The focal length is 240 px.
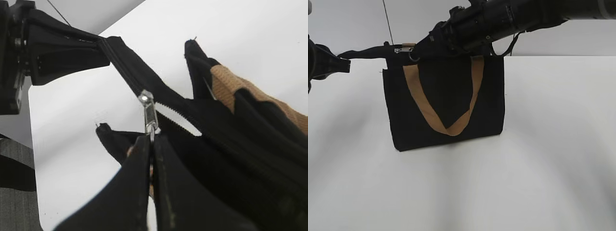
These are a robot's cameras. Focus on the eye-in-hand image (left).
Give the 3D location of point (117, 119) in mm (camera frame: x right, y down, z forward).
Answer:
(-64, 21, 396)

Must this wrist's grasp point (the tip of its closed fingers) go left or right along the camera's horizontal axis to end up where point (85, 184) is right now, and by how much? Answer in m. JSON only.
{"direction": "left", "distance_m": 0.106}

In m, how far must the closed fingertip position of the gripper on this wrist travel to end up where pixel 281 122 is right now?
0.076

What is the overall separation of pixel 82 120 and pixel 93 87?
0.072m

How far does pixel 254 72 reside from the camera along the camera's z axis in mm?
336

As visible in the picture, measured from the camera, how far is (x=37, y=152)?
44.6cm

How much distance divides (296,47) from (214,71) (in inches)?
9.86

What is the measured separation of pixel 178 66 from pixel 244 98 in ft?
0.908

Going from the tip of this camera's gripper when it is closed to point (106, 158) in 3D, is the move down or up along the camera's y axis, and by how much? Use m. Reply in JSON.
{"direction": "down", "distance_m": 0.054}

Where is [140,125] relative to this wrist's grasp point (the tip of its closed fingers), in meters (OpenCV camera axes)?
(-0.021, 0.003, 0.246)

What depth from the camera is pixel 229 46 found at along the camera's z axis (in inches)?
14.76

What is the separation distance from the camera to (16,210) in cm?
143.8

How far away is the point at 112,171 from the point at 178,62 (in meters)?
0.207

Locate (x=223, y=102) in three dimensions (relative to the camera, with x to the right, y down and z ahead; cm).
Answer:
(4.3, -0.3, 14.8)

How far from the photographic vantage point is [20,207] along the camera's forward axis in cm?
143.5

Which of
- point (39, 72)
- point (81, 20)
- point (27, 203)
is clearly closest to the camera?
point (39, 72)

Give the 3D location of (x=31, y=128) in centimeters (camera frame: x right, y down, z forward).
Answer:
(-25.3, 4.4, 48.9)

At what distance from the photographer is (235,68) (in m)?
0.353

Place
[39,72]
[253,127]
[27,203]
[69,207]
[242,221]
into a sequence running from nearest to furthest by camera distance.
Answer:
[242,221], [253,127], [39,72], [69,207], [27,203]

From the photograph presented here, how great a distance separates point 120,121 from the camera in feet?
1.282

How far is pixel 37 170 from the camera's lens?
422mm

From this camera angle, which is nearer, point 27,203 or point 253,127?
point 253,127

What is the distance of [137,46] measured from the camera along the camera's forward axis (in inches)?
18.55

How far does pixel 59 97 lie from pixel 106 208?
47.4 centimetres

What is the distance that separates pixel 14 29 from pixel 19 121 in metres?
0.577

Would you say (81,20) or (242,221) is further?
(81,20)

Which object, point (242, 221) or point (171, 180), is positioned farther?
point (171, 180)
